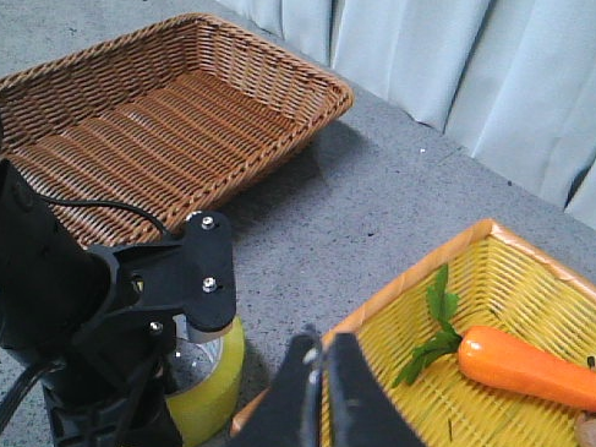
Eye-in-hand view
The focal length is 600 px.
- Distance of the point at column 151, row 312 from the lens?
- It's roughly 27.3 centimeters from the lens.
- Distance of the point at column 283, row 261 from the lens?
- It's roughly 52.8 centimeters from the lens.
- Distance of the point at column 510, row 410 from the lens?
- It's roughly 43.7 centimeters from the lens.
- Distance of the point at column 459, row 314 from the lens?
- It's roughly 48.4 centimeters from the lens.
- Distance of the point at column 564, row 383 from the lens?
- It's roughly 41.8 centimeters from the lens.
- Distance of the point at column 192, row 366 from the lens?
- It's roughly 40.3 centimeters from the lens.
